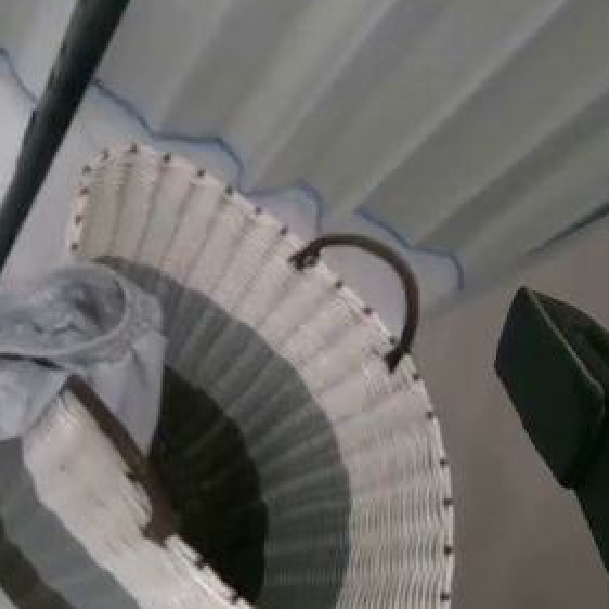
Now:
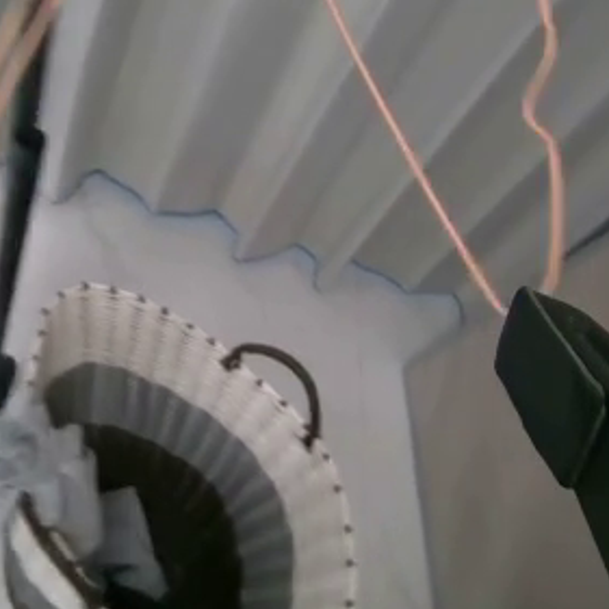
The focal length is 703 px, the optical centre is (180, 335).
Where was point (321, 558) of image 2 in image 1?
[400, 498]
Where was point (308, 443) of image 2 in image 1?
[393, 361]
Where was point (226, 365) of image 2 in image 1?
[297, 262]
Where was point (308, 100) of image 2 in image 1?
[355, 10]
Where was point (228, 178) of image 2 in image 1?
[242, 100]
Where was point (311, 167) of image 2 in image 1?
[342, 92]
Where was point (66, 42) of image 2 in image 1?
out of view
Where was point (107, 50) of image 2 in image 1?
out of view
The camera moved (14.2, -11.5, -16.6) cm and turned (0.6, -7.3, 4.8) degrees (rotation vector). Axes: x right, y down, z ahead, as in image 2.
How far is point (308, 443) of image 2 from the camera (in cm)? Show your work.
In image 1: (393, 361)
Lens distortion: small
Corrected for the turn = (393, 361) rotated by (-0.6, 7.3, -4.8) degrees = (497, 347)
Parallax in x = 497 - 308 = 189 px
Pixels from centre = 497 - 180 = 317 px
Depth = (focal length * move right - pixels from centre * move ahead) / parallax = (703 * 14.2 - 317 * (-16.6)) / 189 = (9982.6 - (-5262.2)) / 189 = 15244.8 / 189 = 80.7 cm
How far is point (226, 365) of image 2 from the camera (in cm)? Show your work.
In image 1: (297, 262)
Lens distortion: small
Corrected for the turn = (297, 262) rotated by (-0.6, 7.3, -4.8) degrees = (385, 254)
Parallax in x = 385 - 226 = 159 px
Pixels from centre = 385 - 180 = 205 px
Depth = (focal length * move right - pixels from centre * move ahead) / parallax = (703 * 14.2 - 205 * (-16.6)) / 159 = (9982.6 - (-3403)) / 159 = 13385.6 / 159 = 84.2 cm
